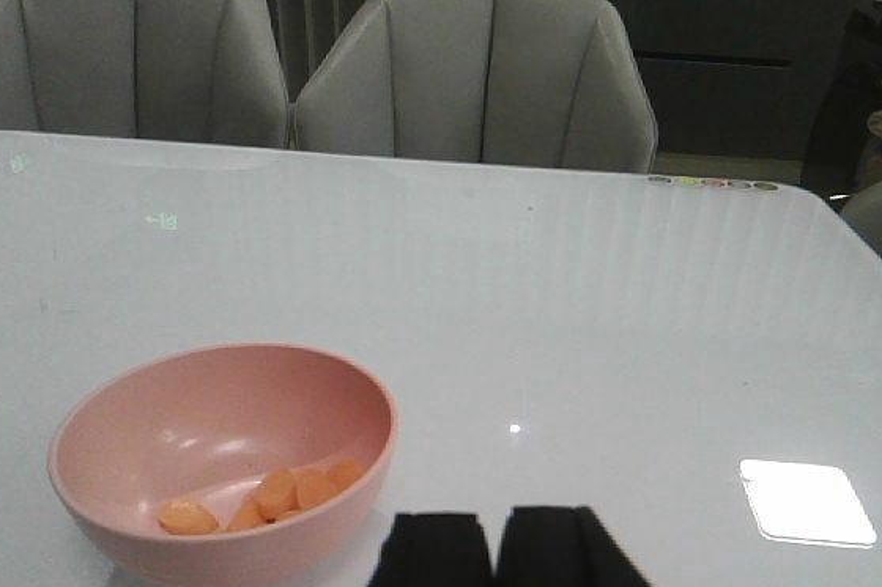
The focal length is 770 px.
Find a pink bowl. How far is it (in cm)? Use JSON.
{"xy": [194, 424], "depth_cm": 37.0}
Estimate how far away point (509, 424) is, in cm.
43.7
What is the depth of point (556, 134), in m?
1.074
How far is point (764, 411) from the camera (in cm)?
46.4
